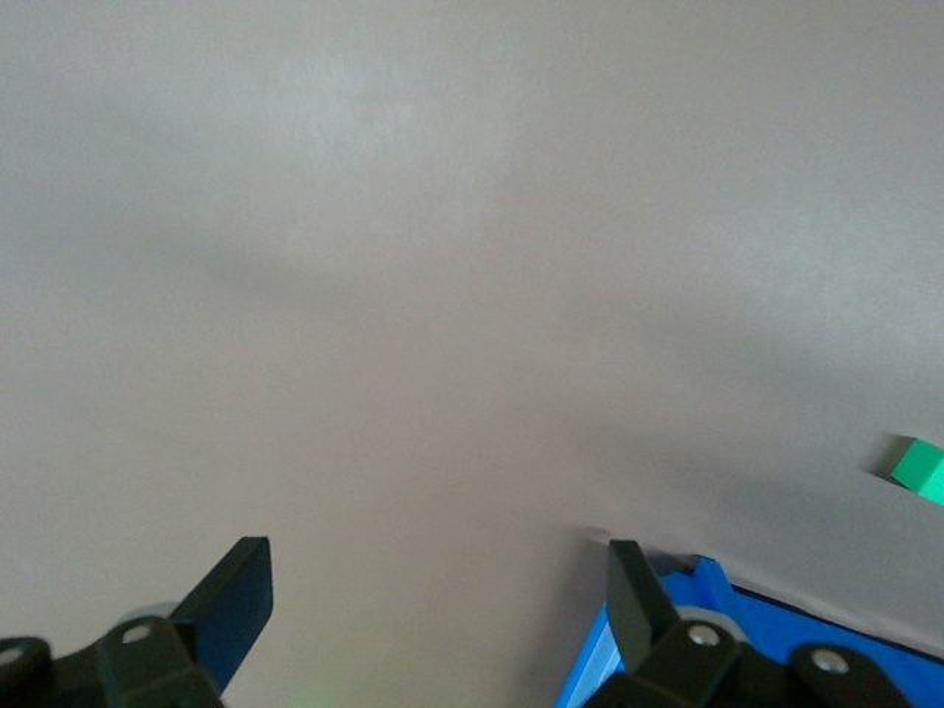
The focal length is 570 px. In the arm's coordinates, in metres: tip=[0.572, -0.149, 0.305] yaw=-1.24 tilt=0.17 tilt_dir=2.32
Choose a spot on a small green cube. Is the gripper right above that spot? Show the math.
Small green cube: at (919, 471)
Going straight down, the gripper lands at: (521, 377)
Offset right in the image ≈ 0.293 m
Offset up in the image ≈ -0.064 m
Image right, in the arm's axes = (cos(yaw), sin(yaw)) = (cos(-1.24), sin(-1.24)) = (0.325, -0.946)
Image up, in the arm's axes = (-sin(yaw), cos(yaw)) = (0.946, 0.325)
Move = offset right × image right + offset up × image up = 0.293 × (0.325, -0.946) + (-0.064) × (0.946, 0.325) = (0.035, -0.298) m
New position = tip + move = (0.572, -0.149) + (0.035, -0.298) = (0.607, -0.447) m
Length of the move = √(0.035² + (-0.298)²) = 0.300 m
Lined up (within 0.02 m)? 0.300 ≥ 0.02, so no
